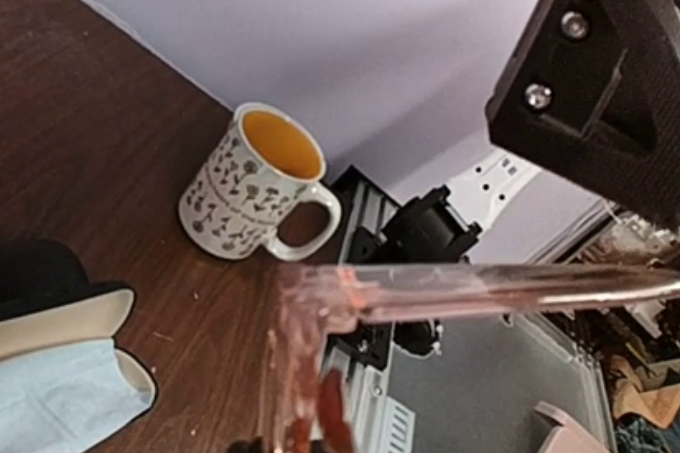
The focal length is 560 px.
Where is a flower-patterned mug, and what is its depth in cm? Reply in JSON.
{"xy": [265, 167], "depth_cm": 44.1}
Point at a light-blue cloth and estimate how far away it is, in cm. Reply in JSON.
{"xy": [23, 414], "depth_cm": 28.8}
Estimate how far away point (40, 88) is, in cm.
52.3
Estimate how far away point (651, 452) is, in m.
0.825
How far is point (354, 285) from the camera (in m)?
0.091
